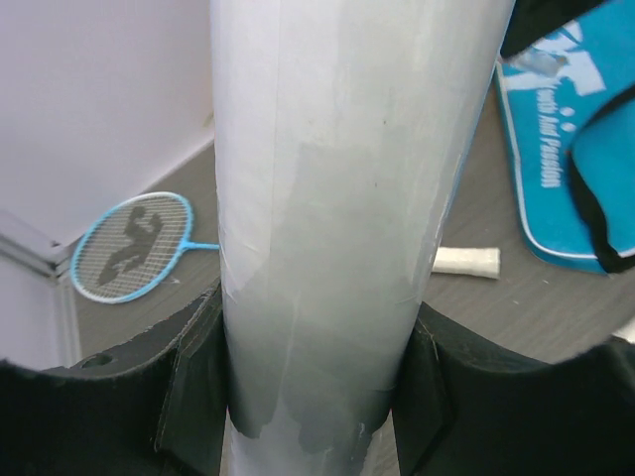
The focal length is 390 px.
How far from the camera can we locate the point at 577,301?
13.64 inches

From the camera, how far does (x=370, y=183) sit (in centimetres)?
6.7

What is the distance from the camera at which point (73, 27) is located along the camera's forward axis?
20.69 inches

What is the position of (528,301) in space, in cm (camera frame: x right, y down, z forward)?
(19.6, 5.8, 36.2)

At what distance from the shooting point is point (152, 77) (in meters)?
0.61

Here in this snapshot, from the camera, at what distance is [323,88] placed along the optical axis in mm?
61

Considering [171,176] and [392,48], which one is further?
[171,176]

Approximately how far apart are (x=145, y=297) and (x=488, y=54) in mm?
563

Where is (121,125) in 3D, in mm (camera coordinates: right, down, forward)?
(-321, -187, 630)

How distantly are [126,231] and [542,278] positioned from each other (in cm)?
59.3

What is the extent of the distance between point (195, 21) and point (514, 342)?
0.61 metres

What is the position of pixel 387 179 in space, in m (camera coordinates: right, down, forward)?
(0.012, -0.010, 0.067)

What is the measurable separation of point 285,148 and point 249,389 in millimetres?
67

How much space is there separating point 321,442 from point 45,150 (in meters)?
0.68

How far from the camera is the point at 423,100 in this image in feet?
0.20

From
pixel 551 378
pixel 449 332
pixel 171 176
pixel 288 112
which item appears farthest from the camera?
pixel 171 176

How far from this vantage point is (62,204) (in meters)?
0.66

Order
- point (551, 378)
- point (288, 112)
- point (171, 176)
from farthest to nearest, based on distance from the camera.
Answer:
point (171, 176) → point (288, 112) → point (551, 378)

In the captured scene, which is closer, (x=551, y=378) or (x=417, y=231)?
(x=551, y=378)

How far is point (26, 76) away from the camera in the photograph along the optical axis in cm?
53.3

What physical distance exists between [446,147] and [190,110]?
680mm

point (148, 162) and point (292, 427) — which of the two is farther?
point (148, 162)

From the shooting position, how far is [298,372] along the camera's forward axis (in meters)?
0.09
